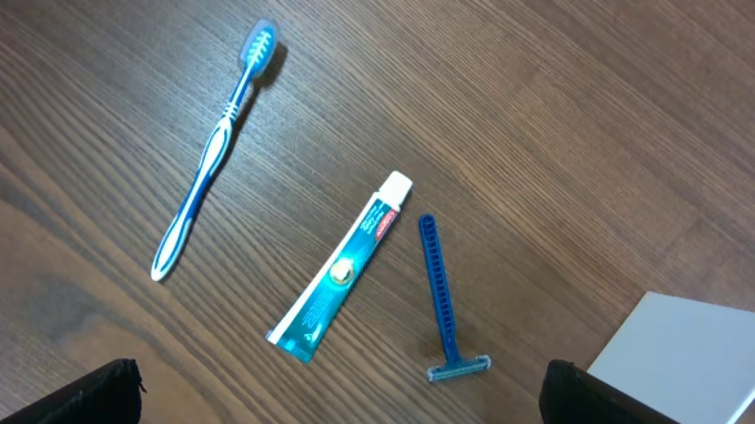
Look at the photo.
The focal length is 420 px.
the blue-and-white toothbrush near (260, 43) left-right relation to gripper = left
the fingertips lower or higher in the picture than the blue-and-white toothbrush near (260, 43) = lower
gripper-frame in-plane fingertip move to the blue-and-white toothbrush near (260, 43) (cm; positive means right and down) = [-5.4, -6.4]
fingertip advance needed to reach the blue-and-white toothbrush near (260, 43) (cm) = 22.6
